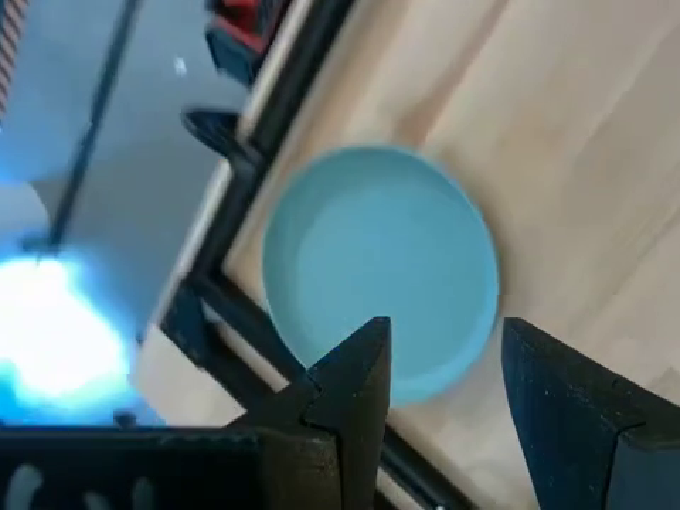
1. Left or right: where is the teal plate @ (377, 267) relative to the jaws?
From what I can see, left.
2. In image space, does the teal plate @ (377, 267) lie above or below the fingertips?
In the frame, the teal plate @ (377, 267) is above the fingertips.
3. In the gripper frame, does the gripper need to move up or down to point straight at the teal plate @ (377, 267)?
Go down.
